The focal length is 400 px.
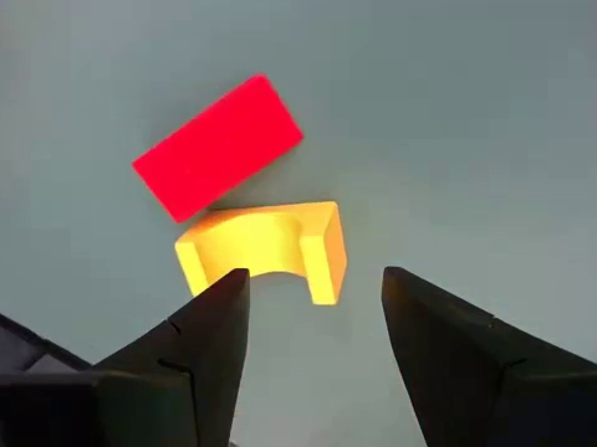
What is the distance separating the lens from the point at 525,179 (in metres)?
0.139

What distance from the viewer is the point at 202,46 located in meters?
0.146

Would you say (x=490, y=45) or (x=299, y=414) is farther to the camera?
(x=299, y=414)

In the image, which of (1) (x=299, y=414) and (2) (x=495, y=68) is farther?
(1) (x=299, y=414)

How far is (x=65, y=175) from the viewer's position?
0.636 ft

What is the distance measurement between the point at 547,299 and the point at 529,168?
5.6cm

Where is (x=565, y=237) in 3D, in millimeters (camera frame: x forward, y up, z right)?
(145, -5, 94)

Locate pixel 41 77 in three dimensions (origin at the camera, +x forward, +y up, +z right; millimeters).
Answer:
(171, 63, -111)

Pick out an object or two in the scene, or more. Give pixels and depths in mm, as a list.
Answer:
- red block [218, 147]: 149 mm
- yellow arch block [264, 248]: 161 mm

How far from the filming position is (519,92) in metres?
0.127

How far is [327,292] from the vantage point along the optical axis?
0.476ft

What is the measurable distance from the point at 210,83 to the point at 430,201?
0.094 meters

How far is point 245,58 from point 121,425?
132 millimetres

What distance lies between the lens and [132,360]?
6.0cm

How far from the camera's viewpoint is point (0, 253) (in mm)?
237

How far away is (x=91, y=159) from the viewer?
0.185 meters

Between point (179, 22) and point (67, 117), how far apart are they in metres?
0.073

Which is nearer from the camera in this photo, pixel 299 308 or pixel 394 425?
pixel 299 308
